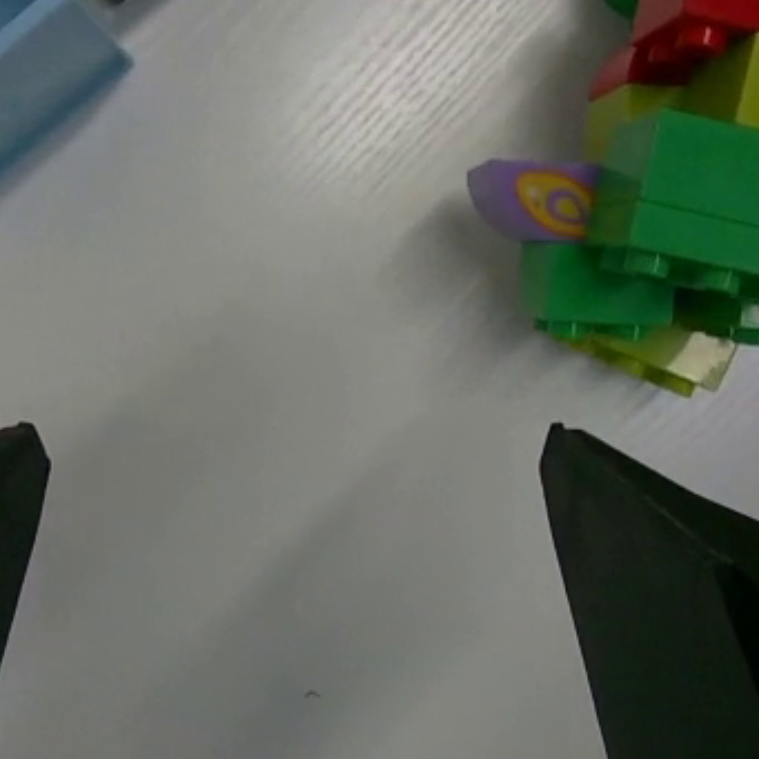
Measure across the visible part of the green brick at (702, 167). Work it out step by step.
Physical size: about 1.9 cm
Endpoints: (696, 213), (710, 118)
Apparent size = sqrt((710 - 696)^2 + (213 - 118)^2) = 96 px
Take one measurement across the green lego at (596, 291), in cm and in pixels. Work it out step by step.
Physical size: about 3.6 cm
Endpoints: (521, 291), (673, 291)
Apparent size = 673 - 521 = 152 px
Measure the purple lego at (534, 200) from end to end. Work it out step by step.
Physical size: about 2.9 cm
Endpoints: (472, 200), (590, 200)
Apparent size = 590 - 472 = 118 px
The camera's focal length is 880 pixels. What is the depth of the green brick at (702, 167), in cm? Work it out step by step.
Distance = focal length * physical size / apparent size = 880 * 1.9 / 96 = 17.4 cm
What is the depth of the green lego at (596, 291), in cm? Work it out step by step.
Distance = focal length * physical size / apparent size = 880 * 3.6 / 152 = 20.8 cm
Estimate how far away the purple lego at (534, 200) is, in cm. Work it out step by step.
Distance = focal length * physical size / apparent size = 880 * 2.9 / 118 = 21.6 cm
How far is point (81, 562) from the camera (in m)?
0.277
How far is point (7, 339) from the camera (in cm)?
26.9
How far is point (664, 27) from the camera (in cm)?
18.4
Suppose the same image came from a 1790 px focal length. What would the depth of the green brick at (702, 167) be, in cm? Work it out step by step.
Distance = focal length * physical size / apparent size = 1790 * 1.9 / 96 = 35.4 cm
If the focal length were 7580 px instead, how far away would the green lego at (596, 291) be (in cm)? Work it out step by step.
Distance = focal length * physical size / apparent size = 7580 * 3.6 / 152 = 179.5 cm
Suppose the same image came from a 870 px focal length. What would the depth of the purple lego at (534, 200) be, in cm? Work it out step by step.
Distance = focal length * physical size / apparent size = 870 * 2.9 / 118 = 21.4 cm
